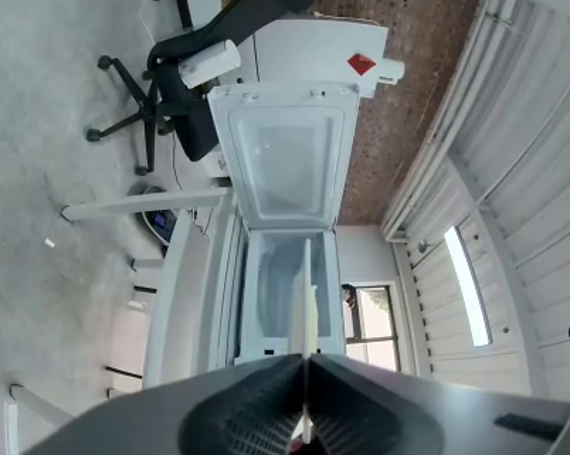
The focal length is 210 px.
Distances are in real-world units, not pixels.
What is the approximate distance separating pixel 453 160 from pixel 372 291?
215.8 cm

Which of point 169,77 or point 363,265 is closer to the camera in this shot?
point 169,77

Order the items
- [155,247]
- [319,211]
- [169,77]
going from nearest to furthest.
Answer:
[319,211]
[169,77]
[155,247]

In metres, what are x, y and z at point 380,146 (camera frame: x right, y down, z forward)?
(1.083, -0.951, 2.274)

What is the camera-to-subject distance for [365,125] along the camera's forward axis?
81.70 inches

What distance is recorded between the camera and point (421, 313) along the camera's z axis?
8.422 ft

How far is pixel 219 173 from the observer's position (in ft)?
7.195

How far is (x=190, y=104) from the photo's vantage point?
73.6 centimetres

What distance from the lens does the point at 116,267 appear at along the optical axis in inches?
36.45

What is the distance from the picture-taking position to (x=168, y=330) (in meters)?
0.454

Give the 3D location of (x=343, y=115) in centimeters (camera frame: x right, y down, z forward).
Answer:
(9.2, -18.2, 32.0)

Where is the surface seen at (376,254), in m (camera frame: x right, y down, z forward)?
(1.466, 0.418, 3.224)

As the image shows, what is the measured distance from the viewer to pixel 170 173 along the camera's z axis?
1479 mm

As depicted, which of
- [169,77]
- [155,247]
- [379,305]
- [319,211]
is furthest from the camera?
[379,305]

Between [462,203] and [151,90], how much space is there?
286.6 centimetres

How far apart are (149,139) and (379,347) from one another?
347.2 cm

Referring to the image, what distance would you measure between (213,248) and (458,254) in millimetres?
2056

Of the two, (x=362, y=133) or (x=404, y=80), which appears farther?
(x=362, y=133)

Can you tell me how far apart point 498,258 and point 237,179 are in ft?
6.696

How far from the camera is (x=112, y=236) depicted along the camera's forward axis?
920mm

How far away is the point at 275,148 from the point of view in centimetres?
38.1

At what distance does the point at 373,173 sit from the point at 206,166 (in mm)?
1994

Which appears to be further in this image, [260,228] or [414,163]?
[414,163]
